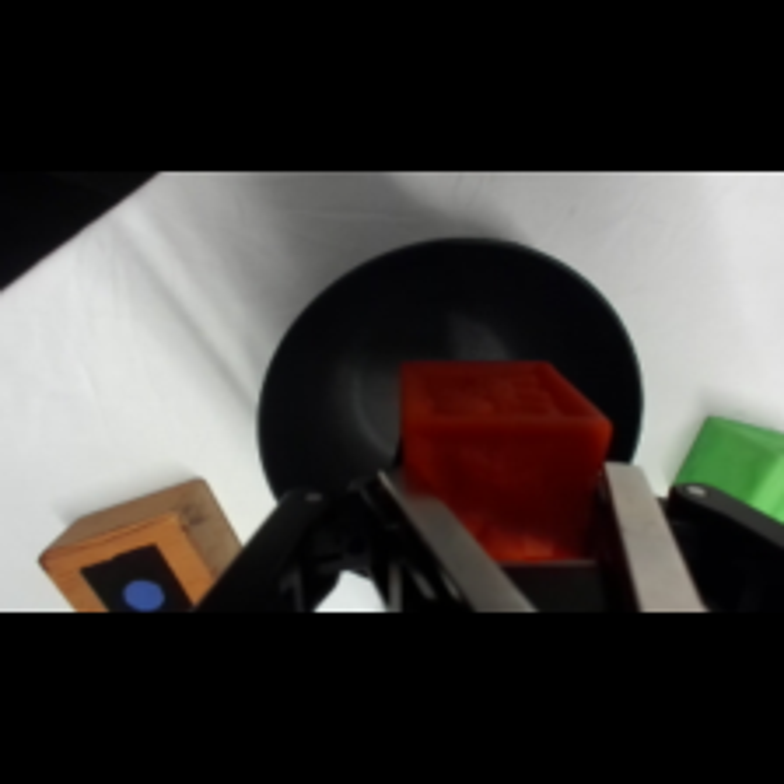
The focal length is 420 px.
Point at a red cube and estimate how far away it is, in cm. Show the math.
Pixel: (498, 439)
Endpoints: (404, 462), (600, 462)
Size in pixels = 600 − 404 = 196 px
Actual size ≈ 5.0 cm
Depth = focal length × actual size ÷ size in pixels = 420 × 5.0 ÷ 196 = 10.7 cm
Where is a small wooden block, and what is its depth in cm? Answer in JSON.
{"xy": [145, 561], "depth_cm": 23.7}
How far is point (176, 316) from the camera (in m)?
0.229
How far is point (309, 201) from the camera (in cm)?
21.2
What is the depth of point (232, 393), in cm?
24.4
